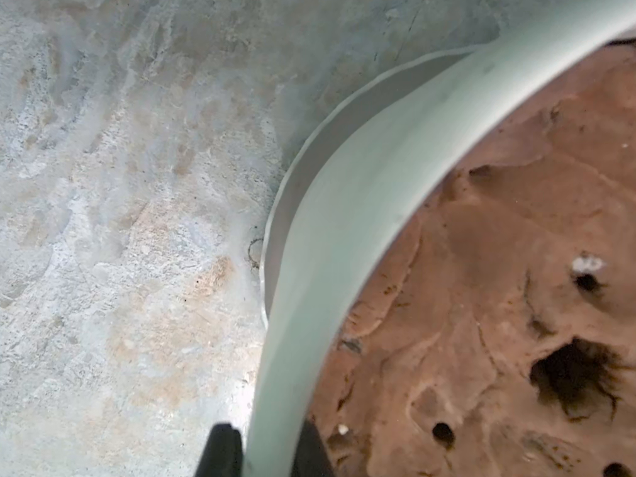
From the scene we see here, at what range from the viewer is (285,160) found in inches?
9.08

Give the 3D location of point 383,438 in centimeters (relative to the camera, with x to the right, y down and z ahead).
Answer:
(1.6, 4.9, 12.0)

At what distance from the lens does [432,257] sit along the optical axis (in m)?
0.117

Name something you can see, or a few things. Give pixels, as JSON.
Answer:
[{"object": "ceramic pot", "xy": [320, 225]}]

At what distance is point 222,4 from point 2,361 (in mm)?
237

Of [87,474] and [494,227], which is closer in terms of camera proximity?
[494,227]

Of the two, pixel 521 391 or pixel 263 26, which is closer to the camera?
pixel 521 391

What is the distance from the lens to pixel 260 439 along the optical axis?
0.073 metres

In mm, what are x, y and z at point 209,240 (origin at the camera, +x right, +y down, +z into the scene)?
(-63, 0, 236)

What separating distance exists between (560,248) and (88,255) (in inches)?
8.96

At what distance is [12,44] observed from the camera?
8.28 inches

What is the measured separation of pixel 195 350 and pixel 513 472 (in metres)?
0.173

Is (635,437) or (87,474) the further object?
(87,474)

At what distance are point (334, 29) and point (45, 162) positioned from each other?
177 millimetres

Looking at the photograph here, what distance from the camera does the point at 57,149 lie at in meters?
0.222

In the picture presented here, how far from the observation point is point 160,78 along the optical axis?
0.718 feet

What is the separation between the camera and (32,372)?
0.799 feet

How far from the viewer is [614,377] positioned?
0.122 metres
